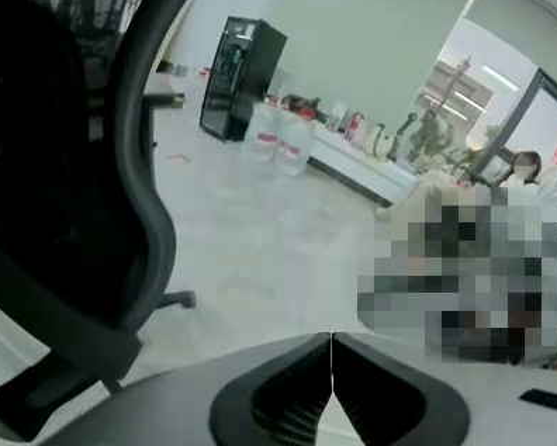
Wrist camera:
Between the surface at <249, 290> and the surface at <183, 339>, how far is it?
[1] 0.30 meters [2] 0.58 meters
1
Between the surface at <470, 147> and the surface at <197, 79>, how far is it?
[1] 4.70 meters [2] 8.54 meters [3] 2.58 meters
3
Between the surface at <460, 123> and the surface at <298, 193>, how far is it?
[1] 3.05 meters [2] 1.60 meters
2
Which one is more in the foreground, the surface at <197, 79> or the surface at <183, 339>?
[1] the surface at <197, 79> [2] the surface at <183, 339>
2
